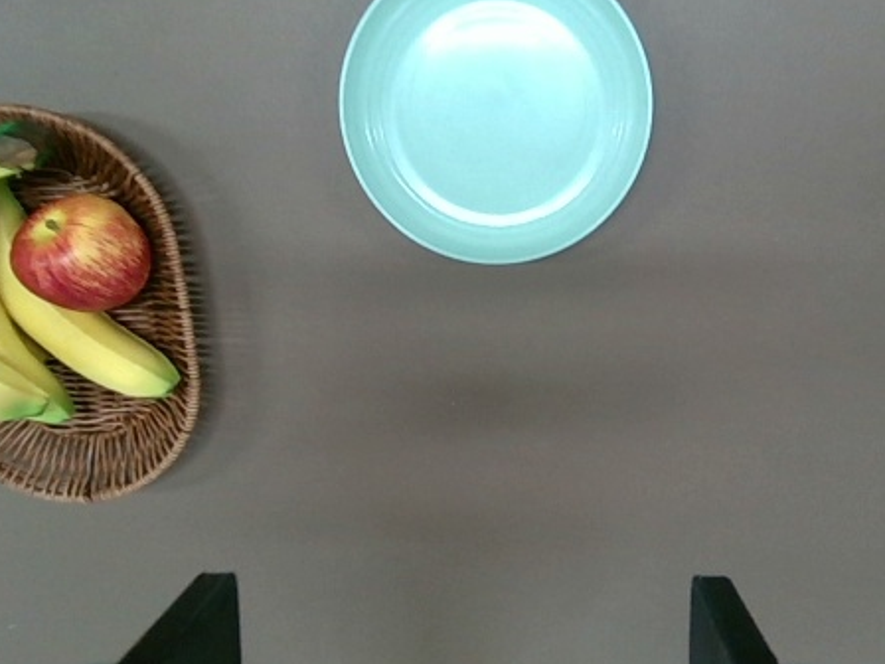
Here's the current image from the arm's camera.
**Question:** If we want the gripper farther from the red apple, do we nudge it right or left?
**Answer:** right

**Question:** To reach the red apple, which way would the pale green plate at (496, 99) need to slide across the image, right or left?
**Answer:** left

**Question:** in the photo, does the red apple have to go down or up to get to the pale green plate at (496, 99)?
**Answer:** up

